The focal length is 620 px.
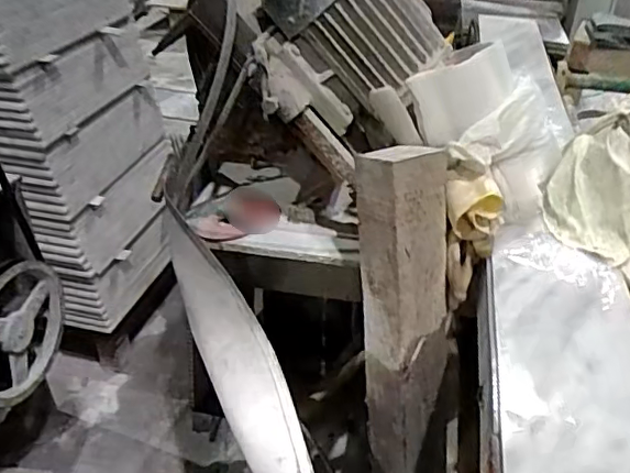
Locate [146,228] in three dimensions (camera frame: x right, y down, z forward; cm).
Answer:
(-37.1, -1.8, 139.1)

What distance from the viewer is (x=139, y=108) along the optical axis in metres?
1.354

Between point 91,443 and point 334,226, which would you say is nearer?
point 334,226

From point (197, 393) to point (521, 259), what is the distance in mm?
930

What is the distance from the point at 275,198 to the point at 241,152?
0.133m

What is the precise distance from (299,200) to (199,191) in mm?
177

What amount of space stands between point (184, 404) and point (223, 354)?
0.739m

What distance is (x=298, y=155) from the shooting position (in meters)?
0.976

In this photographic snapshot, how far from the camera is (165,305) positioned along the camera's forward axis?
160.1 cm

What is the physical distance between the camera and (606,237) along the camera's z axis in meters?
0.737

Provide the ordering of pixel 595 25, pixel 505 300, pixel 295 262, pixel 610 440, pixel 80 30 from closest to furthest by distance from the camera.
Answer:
pixel 610 440
pixel 505 300
pixel 295 262
pixel 80 30
pixel 595 25

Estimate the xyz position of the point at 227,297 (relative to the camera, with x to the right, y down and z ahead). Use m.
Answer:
(-0.108, 0.076, 0.775)

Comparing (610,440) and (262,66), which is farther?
(262,66)

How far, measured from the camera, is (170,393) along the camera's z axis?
1.447 m

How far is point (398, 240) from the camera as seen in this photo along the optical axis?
0.710m

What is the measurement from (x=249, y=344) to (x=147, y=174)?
0.741m

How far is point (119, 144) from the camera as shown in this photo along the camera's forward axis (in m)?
1.287

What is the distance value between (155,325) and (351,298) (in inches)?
31.27

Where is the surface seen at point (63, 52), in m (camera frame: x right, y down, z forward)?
(-0.436, -0.319, 1.099)

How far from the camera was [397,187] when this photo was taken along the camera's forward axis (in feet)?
2.285

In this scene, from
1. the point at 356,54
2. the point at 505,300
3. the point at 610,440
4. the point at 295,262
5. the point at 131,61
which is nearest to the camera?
the point at 610,440

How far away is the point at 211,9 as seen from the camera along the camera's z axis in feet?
2.358

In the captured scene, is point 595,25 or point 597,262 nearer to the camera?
point 597,262
